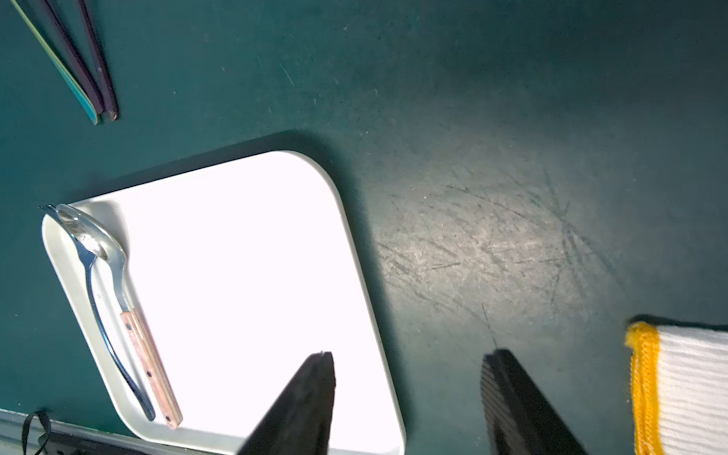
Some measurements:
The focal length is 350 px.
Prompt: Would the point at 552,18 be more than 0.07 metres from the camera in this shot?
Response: Yes

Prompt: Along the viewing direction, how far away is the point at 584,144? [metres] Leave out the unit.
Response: 0.150

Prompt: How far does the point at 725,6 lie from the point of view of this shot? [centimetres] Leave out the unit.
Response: 11.3

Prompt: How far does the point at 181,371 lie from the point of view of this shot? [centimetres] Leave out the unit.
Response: 33.7

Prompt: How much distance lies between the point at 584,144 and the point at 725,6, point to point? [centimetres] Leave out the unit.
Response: 6.8

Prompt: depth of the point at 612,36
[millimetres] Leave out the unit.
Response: 132

